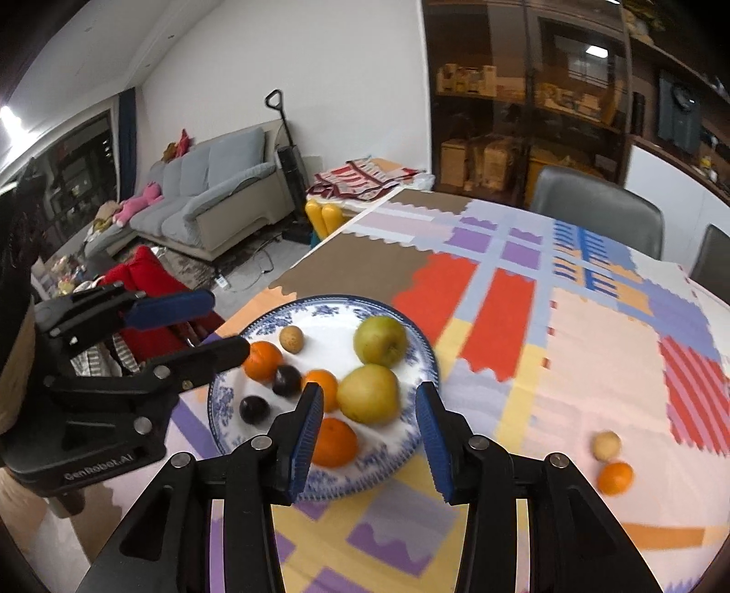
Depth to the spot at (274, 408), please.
Its depth is about 23.4 centimeters.
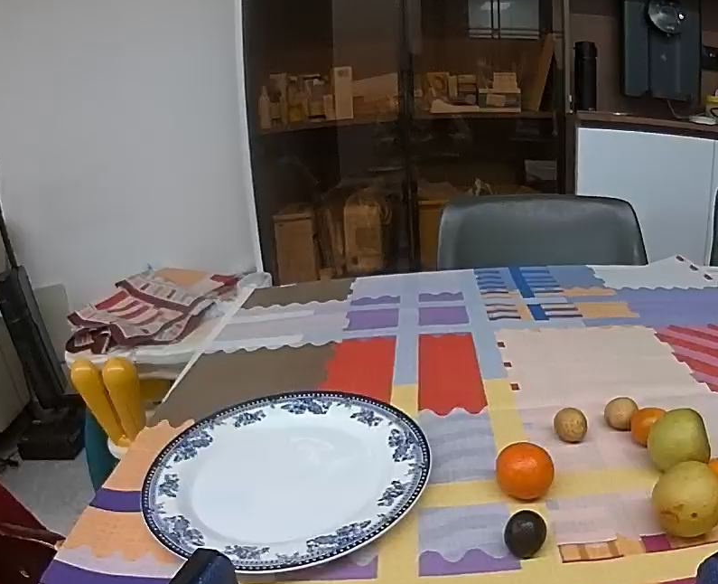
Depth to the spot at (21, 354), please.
Its depth is about 180.3 centimeters.
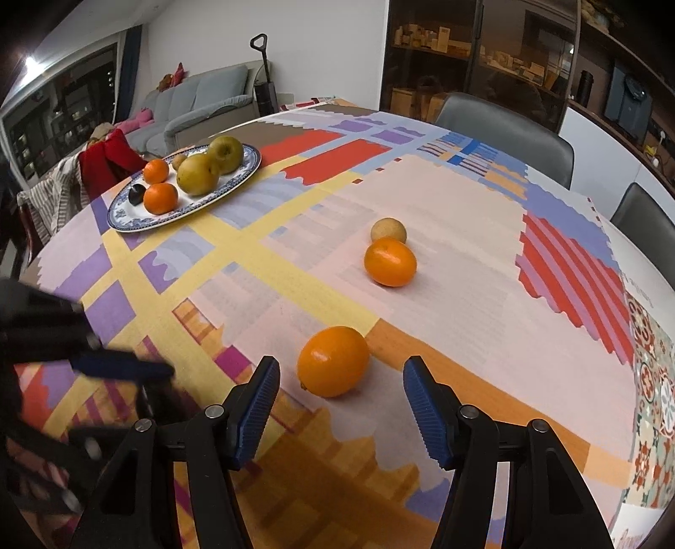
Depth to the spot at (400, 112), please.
Its depth is about 109.1 centimeters.
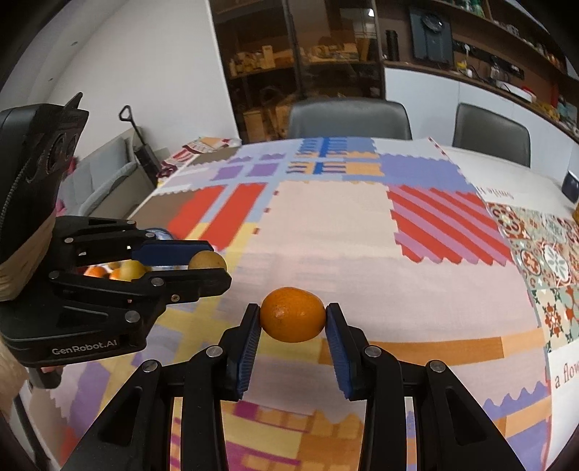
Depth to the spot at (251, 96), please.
Its depth is about 109.8 centimeters.
